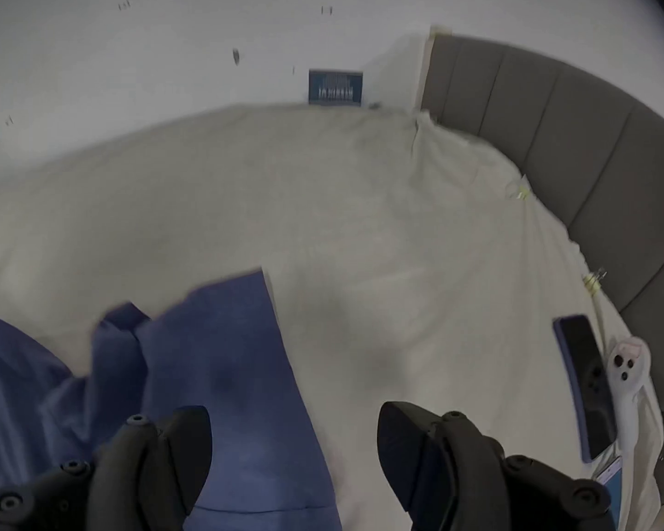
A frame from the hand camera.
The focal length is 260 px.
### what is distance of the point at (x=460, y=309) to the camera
22.6 cm

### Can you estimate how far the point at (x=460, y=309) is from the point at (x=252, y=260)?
20.2 cm

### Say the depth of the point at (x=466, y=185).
38.4 cm

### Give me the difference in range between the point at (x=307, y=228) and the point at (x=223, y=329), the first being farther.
9.2 cm

